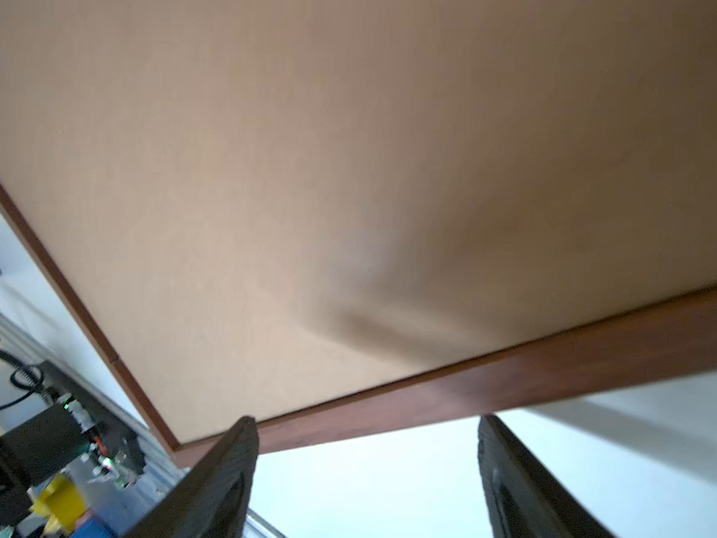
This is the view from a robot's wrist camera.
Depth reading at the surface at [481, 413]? 0.106 m.
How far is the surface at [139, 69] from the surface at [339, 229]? 0.097 m.
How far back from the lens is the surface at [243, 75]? 0.093 m.
